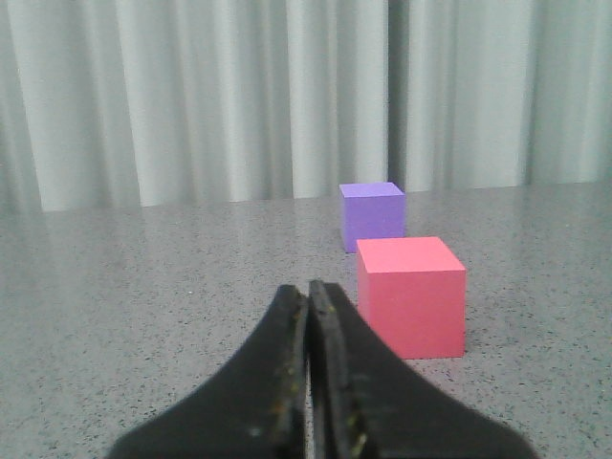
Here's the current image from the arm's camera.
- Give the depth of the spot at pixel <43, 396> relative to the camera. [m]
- 0.282m from the camera.
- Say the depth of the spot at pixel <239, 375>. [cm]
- It's 7.5cm away.
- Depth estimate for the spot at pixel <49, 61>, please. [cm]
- Depth: 66.5cm.
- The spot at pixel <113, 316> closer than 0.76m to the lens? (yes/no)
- Yes
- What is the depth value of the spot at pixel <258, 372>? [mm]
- Somewhere near 76mm.
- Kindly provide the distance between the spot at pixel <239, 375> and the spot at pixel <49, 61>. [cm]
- Estimated: 72.5cm.
